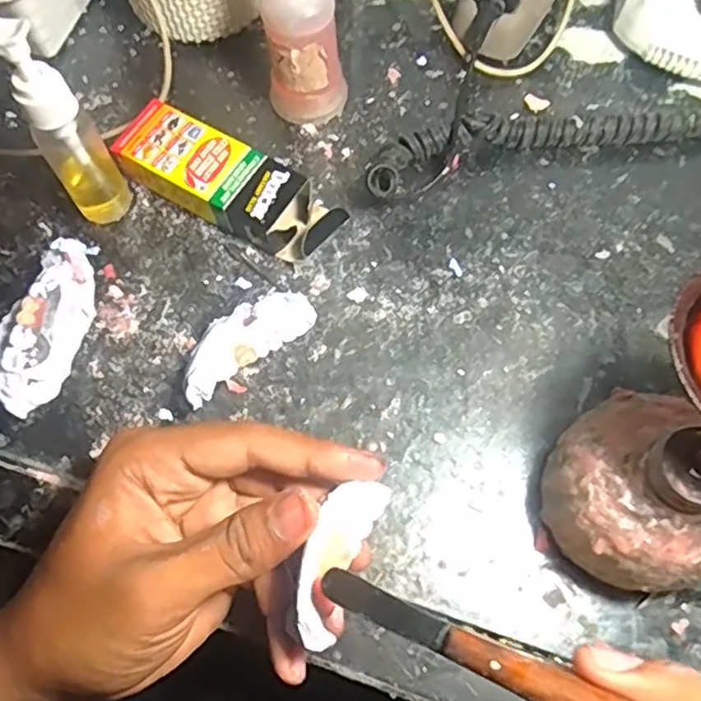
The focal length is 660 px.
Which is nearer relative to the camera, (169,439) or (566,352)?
(169,439)

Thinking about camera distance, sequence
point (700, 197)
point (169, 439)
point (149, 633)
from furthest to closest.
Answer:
1. point (700, 197)
2. point (169, 439)
3. point (149, 633)

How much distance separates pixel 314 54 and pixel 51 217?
0.546ft

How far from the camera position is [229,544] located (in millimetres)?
224

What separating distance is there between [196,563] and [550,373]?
0.612 feet

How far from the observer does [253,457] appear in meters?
0.240

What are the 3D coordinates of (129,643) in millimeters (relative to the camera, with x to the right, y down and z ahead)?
(-72, 95, 212)

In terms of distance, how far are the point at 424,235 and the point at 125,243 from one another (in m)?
0.159

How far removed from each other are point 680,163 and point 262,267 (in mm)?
235

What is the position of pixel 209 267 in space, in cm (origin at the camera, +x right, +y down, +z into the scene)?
(-7.4, -4.3, 34.2)

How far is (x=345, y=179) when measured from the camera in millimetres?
362

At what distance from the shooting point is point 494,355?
1.050 ft

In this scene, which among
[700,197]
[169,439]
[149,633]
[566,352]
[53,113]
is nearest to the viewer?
[149,633]

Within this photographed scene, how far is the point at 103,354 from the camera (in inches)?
12.77

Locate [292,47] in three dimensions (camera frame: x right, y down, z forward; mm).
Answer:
(-29, -152, 330)

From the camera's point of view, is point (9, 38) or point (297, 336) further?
point (297, 336)

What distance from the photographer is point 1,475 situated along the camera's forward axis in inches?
12.12

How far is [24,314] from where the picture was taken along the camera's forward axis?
0.296 m

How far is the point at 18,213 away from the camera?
0.358 meters

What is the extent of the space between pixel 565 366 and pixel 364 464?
131 mm

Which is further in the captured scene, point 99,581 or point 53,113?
point 53,113

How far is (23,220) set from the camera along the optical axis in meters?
0.357

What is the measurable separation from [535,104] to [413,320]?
0.500 feet
